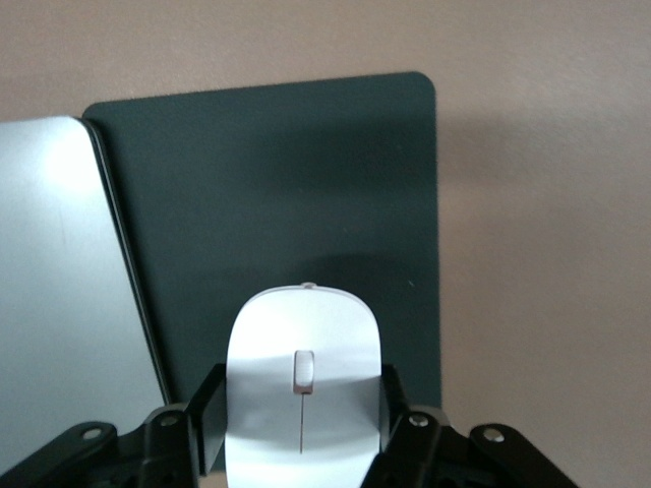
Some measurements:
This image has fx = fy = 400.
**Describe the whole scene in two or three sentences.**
A white computer mouse is at the bottom of the view, between the black fingers of a gripper. Behind it is a dark mat with rounded corners, and a flat silver object with a dark edge is on the left. Everything is seen against a plain beige-brown surface.

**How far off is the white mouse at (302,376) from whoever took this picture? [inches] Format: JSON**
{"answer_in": 5.5}

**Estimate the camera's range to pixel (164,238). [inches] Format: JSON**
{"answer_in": 7.4}

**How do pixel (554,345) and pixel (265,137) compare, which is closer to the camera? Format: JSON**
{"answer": "pixel (265,137)"}

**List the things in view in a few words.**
White mouse, dark mat, flat silver object, black gripper, beige-brown surface.

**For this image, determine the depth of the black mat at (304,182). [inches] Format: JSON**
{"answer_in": 7.3}

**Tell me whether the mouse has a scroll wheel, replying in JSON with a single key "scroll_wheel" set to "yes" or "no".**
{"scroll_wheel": "yes"}

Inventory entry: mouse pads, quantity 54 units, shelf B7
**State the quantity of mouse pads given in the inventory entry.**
The entry gives a quantity of 54 units.

